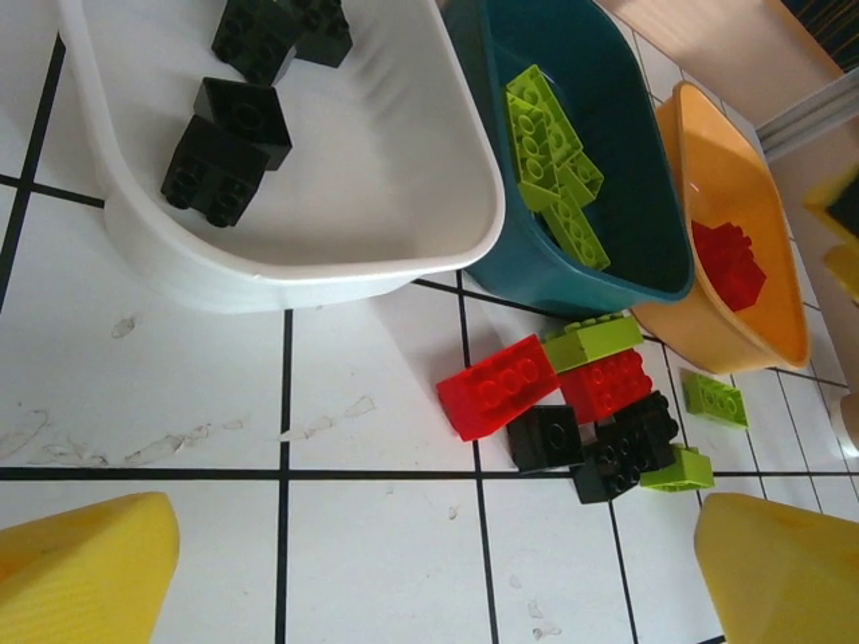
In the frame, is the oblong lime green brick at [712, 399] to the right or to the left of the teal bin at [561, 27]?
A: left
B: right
B
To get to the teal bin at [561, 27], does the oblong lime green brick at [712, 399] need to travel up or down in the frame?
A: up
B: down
A
